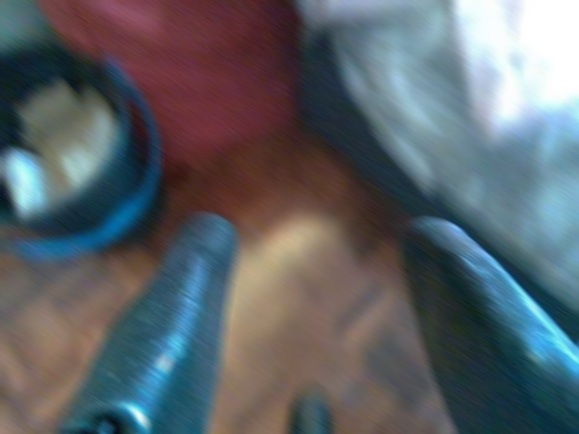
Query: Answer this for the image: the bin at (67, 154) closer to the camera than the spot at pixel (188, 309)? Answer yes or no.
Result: No
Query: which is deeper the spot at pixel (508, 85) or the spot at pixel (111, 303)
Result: The spot at pixel (111, 303)
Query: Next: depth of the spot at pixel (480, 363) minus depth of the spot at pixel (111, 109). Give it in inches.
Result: -21.6 inches
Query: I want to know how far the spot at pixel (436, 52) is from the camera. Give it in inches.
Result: 17.0 inches
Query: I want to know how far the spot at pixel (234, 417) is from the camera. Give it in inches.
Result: 25.3 inches
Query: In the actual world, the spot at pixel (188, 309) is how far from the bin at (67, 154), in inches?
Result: 27.0 inches
